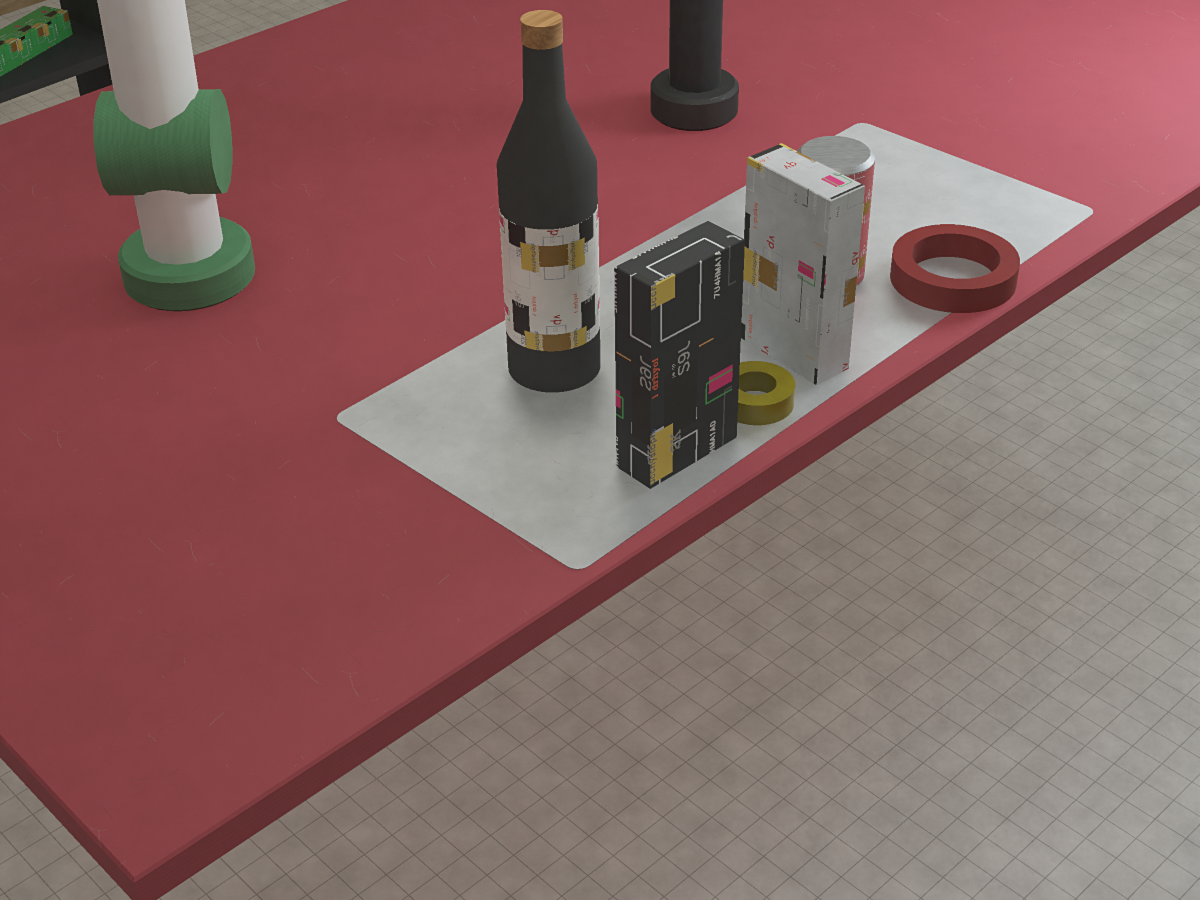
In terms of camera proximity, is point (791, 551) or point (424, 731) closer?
point (424, 731)

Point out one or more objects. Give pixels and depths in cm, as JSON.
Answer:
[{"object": "box", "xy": [677, 352], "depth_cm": 122.6}]

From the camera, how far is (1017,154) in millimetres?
1691

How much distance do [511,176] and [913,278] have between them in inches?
15.28

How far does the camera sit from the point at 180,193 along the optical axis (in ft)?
4.73

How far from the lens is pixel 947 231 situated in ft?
5.01

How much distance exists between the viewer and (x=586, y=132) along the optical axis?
174.2 centimetres

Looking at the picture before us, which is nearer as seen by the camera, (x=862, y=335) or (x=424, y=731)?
(x=862, y=335)

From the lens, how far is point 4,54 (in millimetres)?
2446

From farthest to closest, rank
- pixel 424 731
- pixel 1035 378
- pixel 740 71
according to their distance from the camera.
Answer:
pixel 1035 378 → pixel 424 731 → pixel 740 71

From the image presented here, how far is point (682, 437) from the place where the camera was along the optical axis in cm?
127.7

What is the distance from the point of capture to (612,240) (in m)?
1.57

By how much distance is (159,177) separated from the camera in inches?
55.93

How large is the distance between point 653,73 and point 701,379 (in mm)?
687

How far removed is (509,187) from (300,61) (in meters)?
0.70

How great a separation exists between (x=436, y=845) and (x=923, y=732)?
66.4 centimetres

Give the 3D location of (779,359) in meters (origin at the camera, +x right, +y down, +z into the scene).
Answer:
(0.147, -0.074, 1.407)

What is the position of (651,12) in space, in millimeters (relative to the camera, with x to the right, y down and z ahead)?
(59, -504, 1978)
